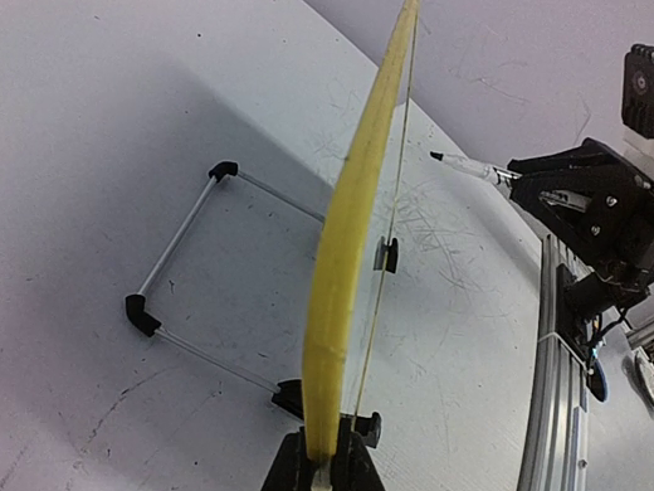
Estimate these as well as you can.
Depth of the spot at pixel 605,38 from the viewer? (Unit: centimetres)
55.2
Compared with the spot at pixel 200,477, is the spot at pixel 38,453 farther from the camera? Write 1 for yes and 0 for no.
0
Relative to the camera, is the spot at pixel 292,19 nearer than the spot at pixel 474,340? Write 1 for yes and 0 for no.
0
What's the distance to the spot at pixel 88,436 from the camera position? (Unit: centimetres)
17.4
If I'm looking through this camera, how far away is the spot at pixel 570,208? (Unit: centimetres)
23.9
